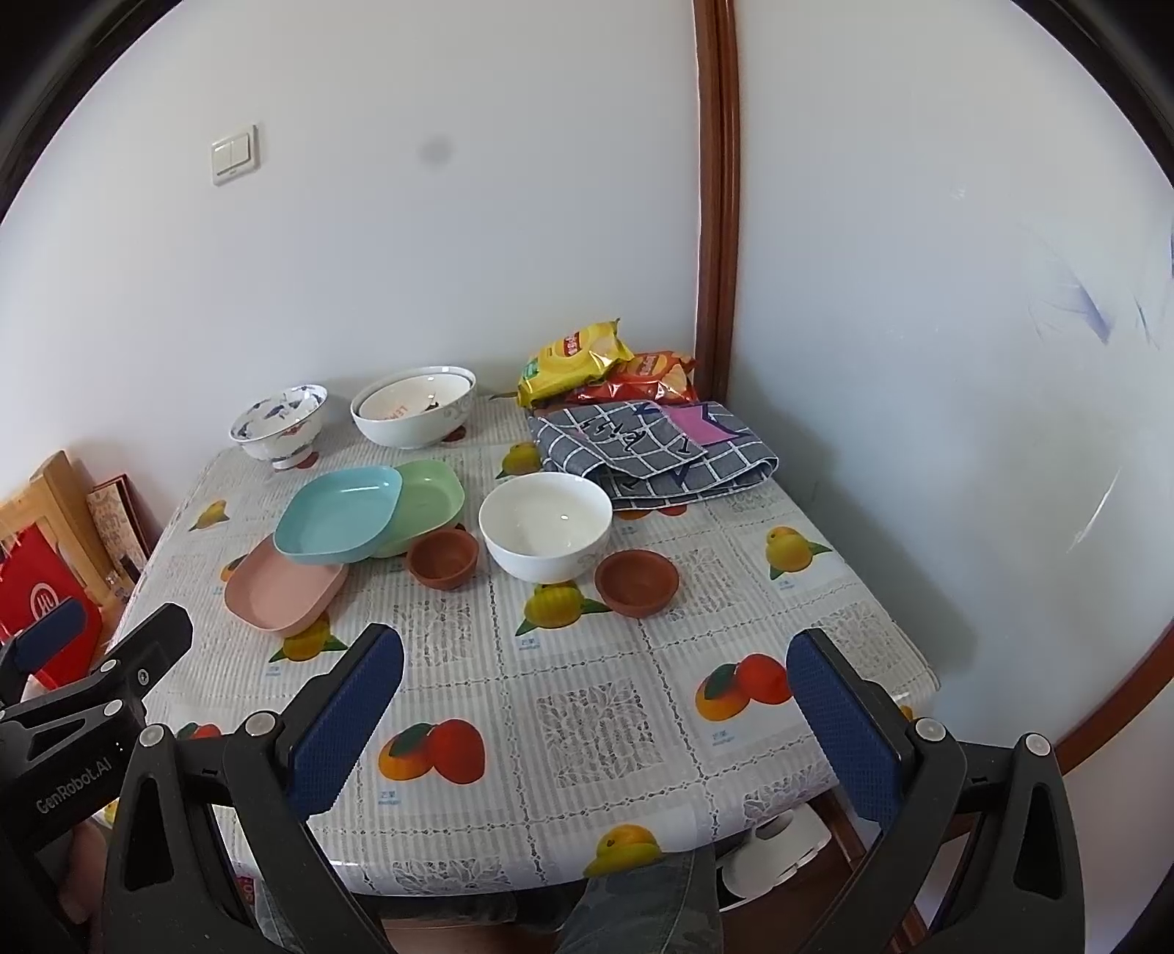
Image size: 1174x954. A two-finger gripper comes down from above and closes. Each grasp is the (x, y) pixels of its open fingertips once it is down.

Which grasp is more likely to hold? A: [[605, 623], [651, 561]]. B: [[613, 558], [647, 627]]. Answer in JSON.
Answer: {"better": "A", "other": "blocked"}

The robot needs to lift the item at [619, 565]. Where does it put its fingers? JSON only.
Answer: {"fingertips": [[602, 624], [683, 583]]}

